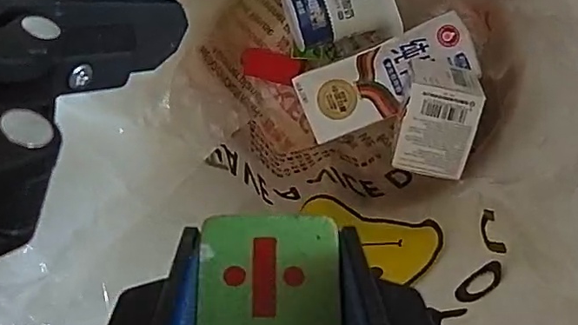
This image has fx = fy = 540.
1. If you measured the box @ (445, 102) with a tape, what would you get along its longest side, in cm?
Around 6.6 centimetres, longest side.
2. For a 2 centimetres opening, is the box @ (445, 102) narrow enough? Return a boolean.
false
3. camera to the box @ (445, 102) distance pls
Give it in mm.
About 291 millimetres.
